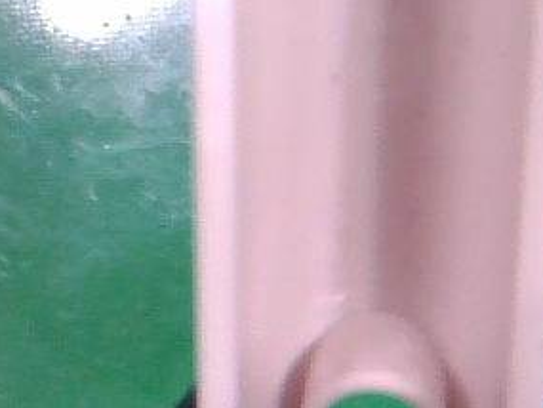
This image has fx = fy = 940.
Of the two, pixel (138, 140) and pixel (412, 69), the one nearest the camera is pixel (412, 69).
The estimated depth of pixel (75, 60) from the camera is 0.178 meters.
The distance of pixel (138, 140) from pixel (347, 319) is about 0.091 meters.
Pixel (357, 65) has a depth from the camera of 0.108 meters.
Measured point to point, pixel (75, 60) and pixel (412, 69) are 0.088 meters apart.
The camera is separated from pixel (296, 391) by 0.100 meters.
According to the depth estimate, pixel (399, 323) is 0.107 meters from the camera.
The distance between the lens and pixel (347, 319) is 0.106 meters.
